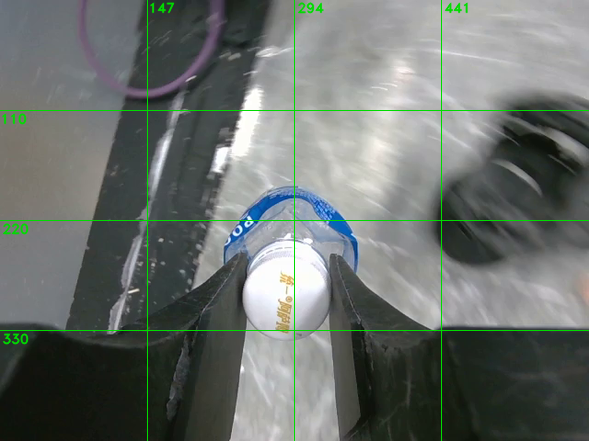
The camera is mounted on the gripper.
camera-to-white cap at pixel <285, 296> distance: 5 inches
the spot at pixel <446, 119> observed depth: 15 inches
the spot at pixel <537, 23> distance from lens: 15 inches
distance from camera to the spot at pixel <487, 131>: 15 inches
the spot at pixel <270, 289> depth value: 5 inches
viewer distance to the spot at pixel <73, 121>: 15 inches
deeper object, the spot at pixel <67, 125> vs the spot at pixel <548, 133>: the spot at pixel <67, 125>
